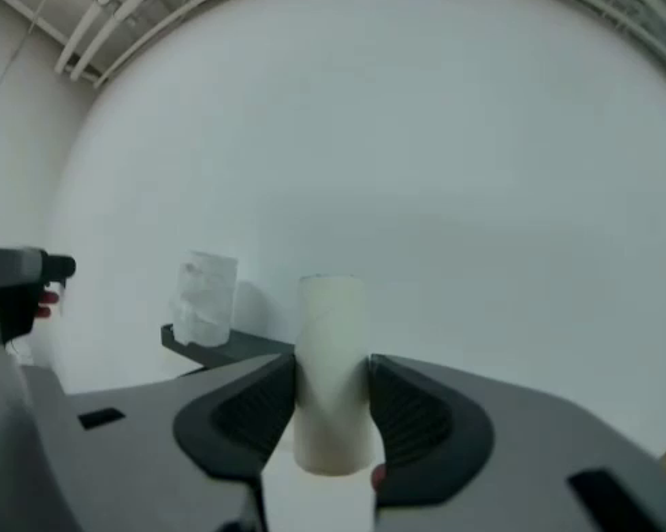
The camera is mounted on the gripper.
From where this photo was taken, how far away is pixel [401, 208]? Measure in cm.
24.0 centimetres

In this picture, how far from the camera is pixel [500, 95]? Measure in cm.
21.5 centimetres

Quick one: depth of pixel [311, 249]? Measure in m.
0.259 metres

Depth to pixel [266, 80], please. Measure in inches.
12.0 inches

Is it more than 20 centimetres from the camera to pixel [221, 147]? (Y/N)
Y

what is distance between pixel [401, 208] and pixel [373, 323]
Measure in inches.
5.6 inches

